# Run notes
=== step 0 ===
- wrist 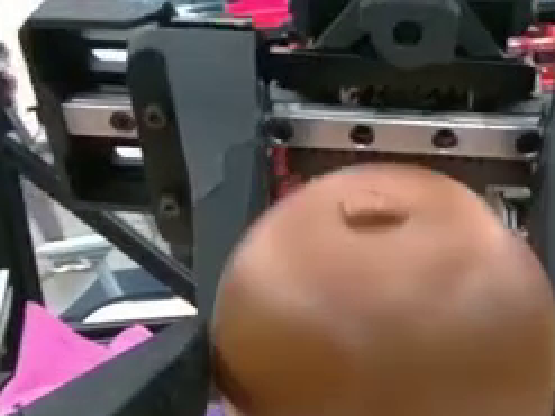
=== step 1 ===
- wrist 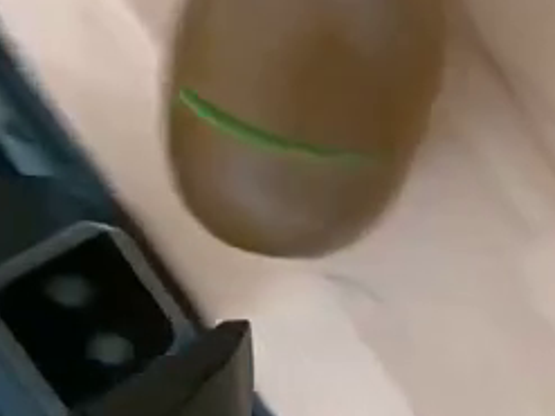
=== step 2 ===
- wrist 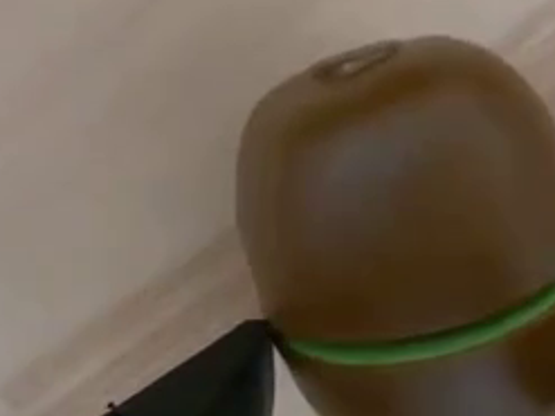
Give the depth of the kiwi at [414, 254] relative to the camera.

9.2 cm.

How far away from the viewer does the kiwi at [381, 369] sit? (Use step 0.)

9.0 cm from the camera.

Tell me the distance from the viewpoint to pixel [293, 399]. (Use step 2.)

Somewhere near 13.8 cm.

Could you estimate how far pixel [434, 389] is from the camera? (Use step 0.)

About 9.0 cm.

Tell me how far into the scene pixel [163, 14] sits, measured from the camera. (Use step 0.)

That's 18.0 cm.

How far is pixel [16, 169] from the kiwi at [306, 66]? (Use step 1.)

12.1 cm

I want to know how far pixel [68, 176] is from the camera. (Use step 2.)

13.1 cm or so.

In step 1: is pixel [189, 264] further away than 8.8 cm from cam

yep

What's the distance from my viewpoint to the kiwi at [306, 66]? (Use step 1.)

Maybe 11.8 cm.

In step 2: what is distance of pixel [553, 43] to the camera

Somewhere near 13.3 cm.

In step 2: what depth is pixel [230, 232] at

13.4 cm, roughly.

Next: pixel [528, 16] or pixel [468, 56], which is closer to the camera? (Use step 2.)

Pixel [468, 56] is nearer the lens.

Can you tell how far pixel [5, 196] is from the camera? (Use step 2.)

Roughly 13.1 cm from the viewpoint.

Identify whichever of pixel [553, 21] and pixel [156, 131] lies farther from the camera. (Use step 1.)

Pixel [156, 131] is deeper.

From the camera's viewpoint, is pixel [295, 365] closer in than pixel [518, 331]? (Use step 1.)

nope

